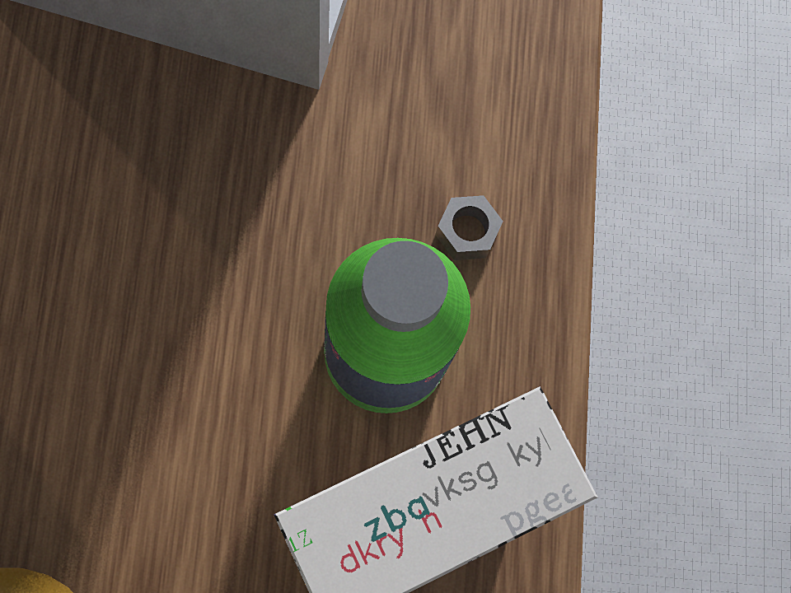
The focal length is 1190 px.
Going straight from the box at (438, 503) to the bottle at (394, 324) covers 3.3 in.
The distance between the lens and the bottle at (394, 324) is 16.4 in.
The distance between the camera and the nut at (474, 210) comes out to 21.3 in.
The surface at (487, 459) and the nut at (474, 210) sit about 8.1 in from each other.
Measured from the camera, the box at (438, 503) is 13.8 in away.
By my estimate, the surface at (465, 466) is 13.9 in from the camera.
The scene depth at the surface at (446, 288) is 16.4 in.
